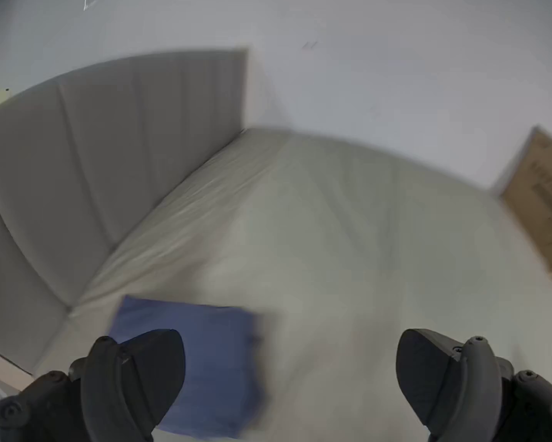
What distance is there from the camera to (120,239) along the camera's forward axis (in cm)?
41.9

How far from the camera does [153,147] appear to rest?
0.459 m

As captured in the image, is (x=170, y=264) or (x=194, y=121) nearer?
(x=170, y=264)

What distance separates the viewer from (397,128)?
853 mm

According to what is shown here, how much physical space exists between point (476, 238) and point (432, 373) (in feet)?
2.686

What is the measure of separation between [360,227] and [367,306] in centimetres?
22.4

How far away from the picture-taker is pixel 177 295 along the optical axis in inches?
13.44

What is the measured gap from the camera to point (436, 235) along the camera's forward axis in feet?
1.756

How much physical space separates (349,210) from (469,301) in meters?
0.397

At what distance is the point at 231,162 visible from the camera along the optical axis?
2.447 ft

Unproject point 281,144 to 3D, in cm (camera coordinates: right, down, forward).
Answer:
(2.2, -33.6, 92.5)

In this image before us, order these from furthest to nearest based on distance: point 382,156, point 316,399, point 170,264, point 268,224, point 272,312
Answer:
point 382,156 → point 268,224 → point 170,264 → point 272,312 → point 316,399

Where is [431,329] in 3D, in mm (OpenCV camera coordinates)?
(293, 203, 310)

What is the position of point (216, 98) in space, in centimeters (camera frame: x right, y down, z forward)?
(-20.8, -42.5, 67.0)

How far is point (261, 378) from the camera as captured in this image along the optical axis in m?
0.252

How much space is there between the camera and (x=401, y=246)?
19.01 inches

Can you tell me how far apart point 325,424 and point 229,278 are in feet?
0.940

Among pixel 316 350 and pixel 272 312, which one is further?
pixel 272 312

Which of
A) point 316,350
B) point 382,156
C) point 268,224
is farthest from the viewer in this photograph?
point 382,156

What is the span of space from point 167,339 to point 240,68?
3.207 ft

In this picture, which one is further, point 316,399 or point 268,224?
point 268,224

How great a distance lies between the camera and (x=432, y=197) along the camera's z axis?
72.1 cm

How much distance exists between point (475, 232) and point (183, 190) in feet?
3.289
